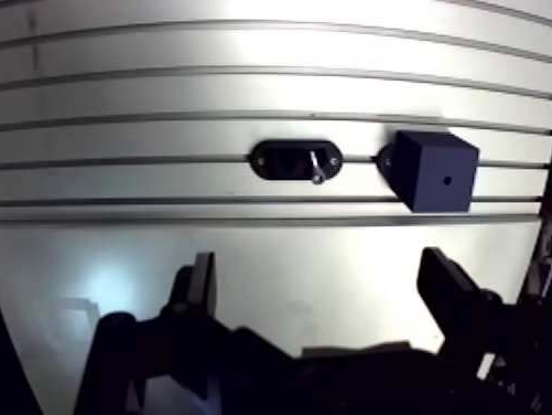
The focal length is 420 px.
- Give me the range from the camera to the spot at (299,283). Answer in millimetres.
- 535 mm
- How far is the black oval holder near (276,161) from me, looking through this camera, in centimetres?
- 45.8 cm
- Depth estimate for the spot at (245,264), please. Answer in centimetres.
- 51.6 cm
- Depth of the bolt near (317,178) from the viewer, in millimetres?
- 440 mm
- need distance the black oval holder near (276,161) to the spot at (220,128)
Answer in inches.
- 2.8 in
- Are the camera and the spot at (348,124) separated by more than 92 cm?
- No
